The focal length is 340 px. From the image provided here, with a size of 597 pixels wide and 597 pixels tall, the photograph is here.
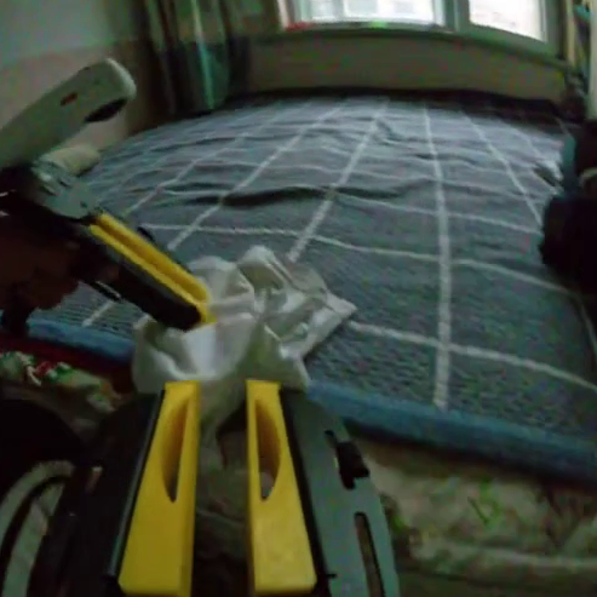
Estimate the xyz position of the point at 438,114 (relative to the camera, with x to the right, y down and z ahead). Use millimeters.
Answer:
(634, -836, 1405)

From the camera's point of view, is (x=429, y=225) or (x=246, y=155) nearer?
(x=429, y=225)

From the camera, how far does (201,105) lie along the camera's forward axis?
5.866ft

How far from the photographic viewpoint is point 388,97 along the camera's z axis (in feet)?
5.688

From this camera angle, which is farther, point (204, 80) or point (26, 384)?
point (204, 80)

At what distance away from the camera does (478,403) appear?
0.260 meters

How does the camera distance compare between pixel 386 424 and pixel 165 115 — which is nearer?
pixel 386 424

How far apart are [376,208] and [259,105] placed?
1.507m

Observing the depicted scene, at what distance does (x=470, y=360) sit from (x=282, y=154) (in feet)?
2.373

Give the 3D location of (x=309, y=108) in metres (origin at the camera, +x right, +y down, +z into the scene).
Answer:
(0.076, -0.881, 1.508)

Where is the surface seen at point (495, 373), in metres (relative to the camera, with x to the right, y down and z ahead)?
(0.183, 0.058, 0.286)

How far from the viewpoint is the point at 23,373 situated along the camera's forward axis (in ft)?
0.993

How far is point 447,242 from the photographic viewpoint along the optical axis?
0.479m

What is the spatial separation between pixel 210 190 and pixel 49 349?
45.8cm

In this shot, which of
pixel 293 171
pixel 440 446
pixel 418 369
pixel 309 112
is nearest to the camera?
pixel 440 446

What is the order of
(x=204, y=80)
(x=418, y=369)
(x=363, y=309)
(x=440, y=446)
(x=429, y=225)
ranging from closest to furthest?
(x=440, y=446)
(x=418, y=369)
(x=363, y=309)
(x=429, y=225)
(x=204, y=80)

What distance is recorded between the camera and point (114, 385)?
285mm

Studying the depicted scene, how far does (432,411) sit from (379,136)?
98.2 centimetres

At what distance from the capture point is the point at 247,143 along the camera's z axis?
995 mm

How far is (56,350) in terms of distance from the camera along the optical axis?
1.043ft

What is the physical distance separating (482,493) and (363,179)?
0.607m

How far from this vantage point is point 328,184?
0.659m

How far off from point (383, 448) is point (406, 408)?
0.037 metres
